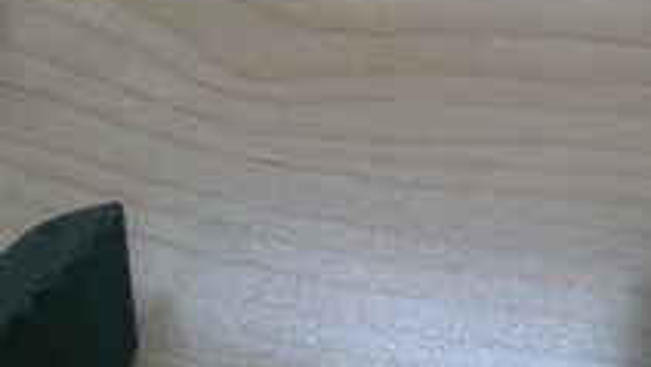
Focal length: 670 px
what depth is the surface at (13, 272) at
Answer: Around 7 centimeters
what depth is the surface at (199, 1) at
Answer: Around 14 centimeters
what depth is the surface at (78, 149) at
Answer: Around 12 centimeters
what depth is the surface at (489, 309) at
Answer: Around 10 centimeters
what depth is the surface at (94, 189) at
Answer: Around 12 centimeters
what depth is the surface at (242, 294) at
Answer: Around 10 centimeters
